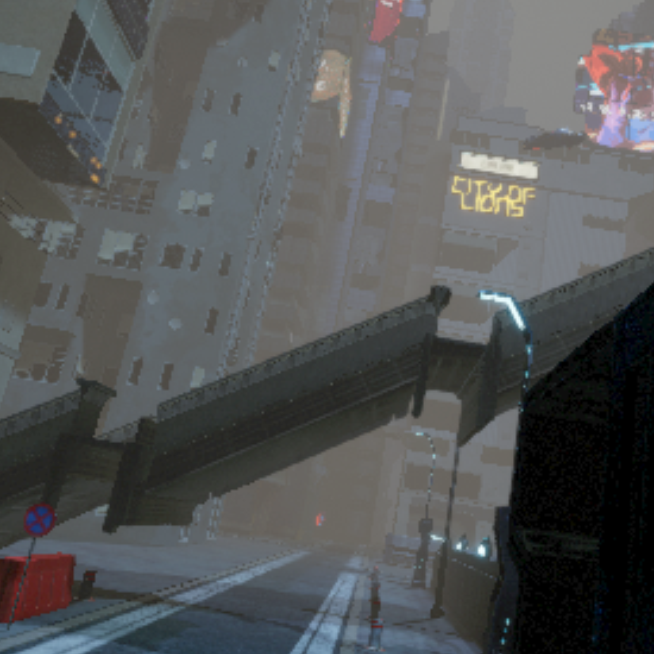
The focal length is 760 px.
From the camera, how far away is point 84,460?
1645cm

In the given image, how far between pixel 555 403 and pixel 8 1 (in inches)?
881

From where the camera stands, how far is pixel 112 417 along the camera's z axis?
3734cm

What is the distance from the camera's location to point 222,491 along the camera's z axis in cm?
1959

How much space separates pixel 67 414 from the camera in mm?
16115

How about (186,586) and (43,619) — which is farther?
(186,586)

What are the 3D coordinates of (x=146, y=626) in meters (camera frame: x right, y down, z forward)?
(-3.22, 5.41, 14.72)

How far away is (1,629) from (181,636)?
3190mm

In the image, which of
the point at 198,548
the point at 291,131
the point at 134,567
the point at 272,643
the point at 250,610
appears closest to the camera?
the point at 272,643

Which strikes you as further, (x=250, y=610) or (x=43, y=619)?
(x=250, y=610)

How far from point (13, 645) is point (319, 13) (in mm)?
45519

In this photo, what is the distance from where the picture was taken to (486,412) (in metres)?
14.6

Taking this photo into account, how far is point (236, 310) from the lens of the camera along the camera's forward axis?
38.4 metres

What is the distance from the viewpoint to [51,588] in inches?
569

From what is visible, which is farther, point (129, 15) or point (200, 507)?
point (200, 507)

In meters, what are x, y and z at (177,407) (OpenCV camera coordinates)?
(-2.96, 1.58, 15.96)

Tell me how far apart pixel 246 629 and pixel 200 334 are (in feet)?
75.6

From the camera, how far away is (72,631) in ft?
44.0

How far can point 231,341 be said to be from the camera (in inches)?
1592

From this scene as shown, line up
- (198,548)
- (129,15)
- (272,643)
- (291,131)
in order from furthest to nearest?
(291,131) → (198,548) → (129,15) → (272,643)

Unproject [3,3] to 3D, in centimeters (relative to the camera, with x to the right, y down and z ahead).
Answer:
(-941, -959, 2276)

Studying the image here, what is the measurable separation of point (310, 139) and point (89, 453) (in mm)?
57905

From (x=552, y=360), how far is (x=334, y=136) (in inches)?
2373
